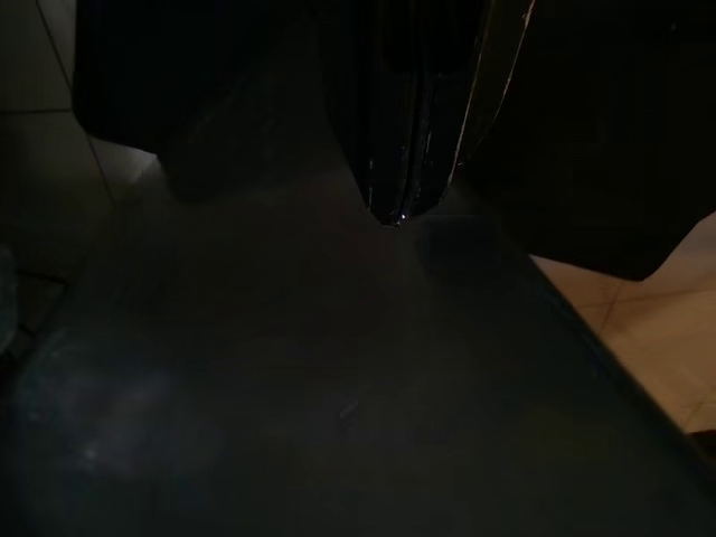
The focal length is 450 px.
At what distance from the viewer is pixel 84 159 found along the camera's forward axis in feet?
2.283

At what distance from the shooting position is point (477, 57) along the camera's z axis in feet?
0.225

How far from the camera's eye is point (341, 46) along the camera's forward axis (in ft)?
0.238

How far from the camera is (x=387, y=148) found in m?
0.083

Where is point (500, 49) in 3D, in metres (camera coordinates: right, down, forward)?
(0.023, -0.036, 0.072)

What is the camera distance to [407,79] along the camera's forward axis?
0.228 feet

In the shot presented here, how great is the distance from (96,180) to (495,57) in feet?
2.614

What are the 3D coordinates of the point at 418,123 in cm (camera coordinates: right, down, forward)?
(1.1, -2.6, 7.7)

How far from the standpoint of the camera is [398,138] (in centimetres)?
8.0

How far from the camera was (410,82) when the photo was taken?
0.229 ft

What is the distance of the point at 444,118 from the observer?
0.076 meters

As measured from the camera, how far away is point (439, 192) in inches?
3.86

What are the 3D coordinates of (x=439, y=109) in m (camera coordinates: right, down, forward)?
(0.014, -0.027, 0.074)
